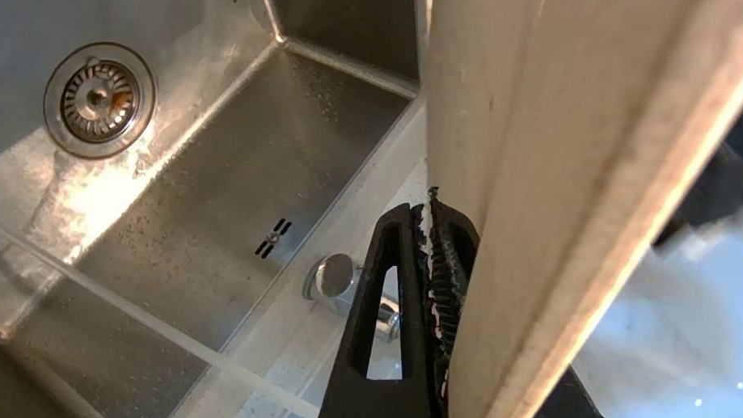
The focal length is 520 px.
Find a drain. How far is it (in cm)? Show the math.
Position in the image: (100, 90)
Edge pixels: (99, 43), (99, 157)
Apparent size = 157 − 43 = 114 px
Physical size ≈ 11.2 cm
Depth = focal length × physical size / apparent size = 520 × 11.2 / 114 = 51.1 cm
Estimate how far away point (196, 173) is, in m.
0.596
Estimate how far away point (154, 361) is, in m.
0.509
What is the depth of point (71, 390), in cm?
49.8
